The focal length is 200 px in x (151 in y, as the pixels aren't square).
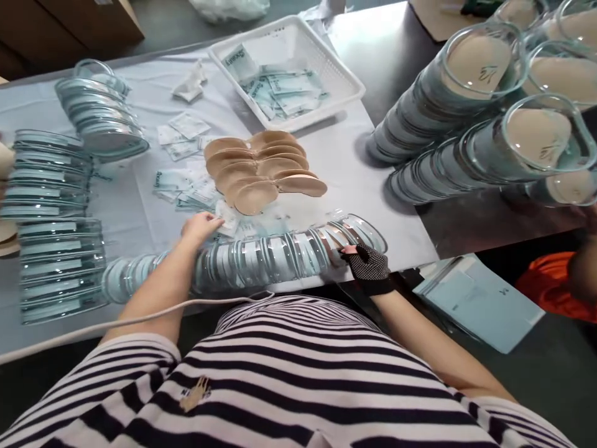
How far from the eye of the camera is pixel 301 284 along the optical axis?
60.3 cm

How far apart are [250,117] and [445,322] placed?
1.13m

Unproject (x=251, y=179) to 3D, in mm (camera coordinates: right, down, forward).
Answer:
(-134, -168, 541)

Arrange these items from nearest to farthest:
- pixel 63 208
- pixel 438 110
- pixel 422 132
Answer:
pixel 438 110 < pixel 422 132 < pixel 63 208

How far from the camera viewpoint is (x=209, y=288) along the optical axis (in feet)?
1.55

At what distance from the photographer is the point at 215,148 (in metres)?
0.55

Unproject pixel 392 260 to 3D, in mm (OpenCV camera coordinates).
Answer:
(304, 158, 675)

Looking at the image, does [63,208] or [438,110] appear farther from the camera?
[63,208]

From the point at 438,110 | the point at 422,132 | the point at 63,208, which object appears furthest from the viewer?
the point at 63,208

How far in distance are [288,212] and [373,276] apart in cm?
33.4

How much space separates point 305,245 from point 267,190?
0.24 meters

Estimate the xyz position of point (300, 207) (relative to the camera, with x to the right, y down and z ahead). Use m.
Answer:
(0.006, -0.068, 0.615)

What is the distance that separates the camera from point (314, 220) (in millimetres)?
610

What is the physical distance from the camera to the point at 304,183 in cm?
56.1

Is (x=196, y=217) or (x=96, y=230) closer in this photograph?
(x=196, y=217)

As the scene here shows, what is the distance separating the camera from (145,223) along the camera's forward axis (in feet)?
1.98

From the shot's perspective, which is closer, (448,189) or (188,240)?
(188,240)

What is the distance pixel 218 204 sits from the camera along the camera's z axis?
0.52 meters

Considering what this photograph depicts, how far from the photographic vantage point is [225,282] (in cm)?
46.8

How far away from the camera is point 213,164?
53.2 cm

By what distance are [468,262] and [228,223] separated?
725mm

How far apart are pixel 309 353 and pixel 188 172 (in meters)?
0.67

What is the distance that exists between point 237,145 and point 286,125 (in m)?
0.16
